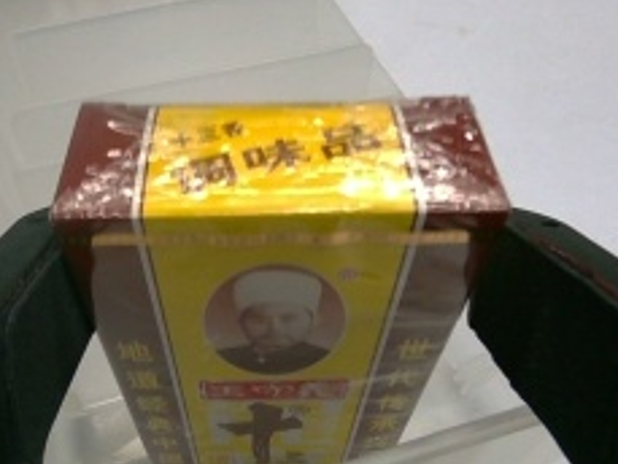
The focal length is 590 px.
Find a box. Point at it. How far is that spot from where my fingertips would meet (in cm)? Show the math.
Where the fingertips would meet: at (277, 247), depth ≈ 11.4 cm
Box: at (276, 227), depth ≈ 7.7 cm
Ahead = object depth - fingertip depth = 7.7 - 11.4 = -3.7 cm
Right of the fingertips ≈ -0.3 cm
Down from the fingertips ≈ -0.5 cm
Straight-line distance = sqrt(ahead^2 + right^2 + down^2) = sqrt((-3.7)^2 + (-0.3)^2 + (-0.5)^2) = 3.7 cm
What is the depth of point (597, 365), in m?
0.069
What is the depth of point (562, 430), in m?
0.076
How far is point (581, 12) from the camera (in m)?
0.327
